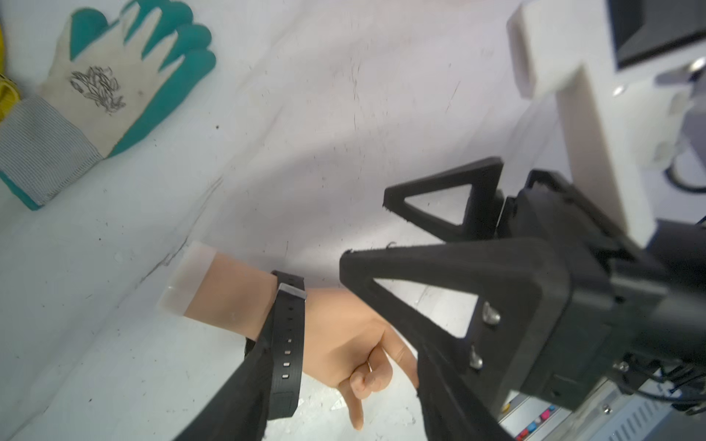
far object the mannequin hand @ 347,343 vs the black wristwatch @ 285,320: the mannequin hand
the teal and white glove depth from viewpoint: 9 in
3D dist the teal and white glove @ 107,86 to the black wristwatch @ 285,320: 11 in
